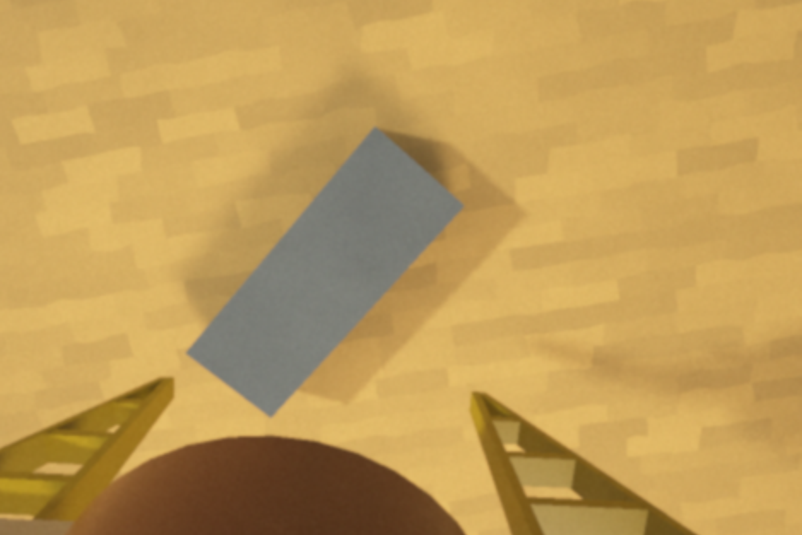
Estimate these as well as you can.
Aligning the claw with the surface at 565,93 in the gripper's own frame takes 3.7 inches to the right and 3.2 inches up.
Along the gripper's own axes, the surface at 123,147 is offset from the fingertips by 3.8 inches to the left, 2.3 inches up and 4.2 inches forward.
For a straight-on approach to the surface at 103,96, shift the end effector 4.0 inches to the left and 3.2 inches up.
